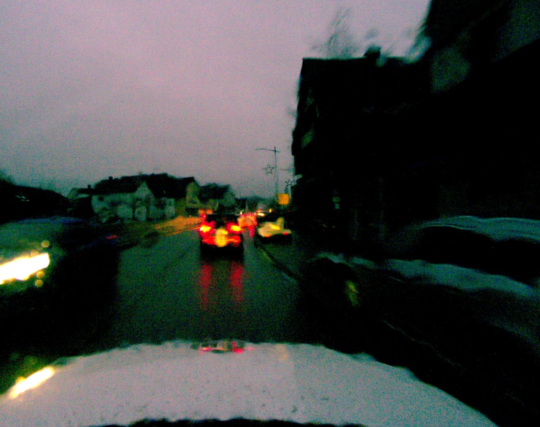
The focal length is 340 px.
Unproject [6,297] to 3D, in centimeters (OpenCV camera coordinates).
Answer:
(-375, 118, 422)

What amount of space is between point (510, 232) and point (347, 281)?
9.31ft

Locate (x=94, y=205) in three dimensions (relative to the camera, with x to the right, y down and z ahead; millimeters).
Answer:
(-36908, -1613, 65320)

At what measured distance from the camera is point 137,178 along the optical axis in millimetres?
69165

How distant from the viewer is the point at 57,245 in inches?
202

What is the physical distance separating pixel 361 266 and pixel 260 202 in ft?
150

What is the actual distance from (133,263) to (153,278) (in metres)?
2.35

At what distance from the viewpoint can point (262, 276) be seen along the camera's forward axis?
8.47 meters

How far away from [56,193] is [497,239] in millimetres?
32583

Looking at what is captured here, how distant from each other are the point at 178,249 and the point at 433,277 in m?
12.8

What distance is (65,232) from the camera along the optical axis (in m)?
6.15

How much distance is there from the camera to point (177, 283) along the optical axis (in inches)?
290

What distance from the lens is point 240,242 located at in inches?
513

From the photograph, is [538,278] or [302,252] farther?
[302,252]

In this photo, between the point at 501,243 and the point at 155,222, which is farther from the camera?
the point at 155,222

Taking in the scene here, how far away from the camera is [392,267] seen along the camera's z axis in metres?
4.36

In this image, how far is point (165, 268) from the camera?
9.40 metres

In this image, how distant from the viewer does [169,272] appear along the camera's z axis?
8886 millimetres

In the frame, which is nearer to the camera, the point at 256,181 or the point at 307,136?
the point at 307,136

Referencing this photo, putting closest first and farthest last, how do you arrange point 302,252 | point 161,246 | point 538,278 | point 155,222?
point 538,278 < point 302,252 < point 161,246 < point 155,222

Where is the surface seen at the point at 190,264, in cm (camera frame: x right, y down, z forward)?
(-255, 157, 1026)

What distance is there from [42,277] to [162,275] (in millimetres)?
3910

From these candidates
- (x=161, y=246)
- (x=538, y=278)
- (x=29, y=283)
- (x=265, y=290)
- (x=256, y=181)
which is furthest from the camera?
(x=256, y=181)
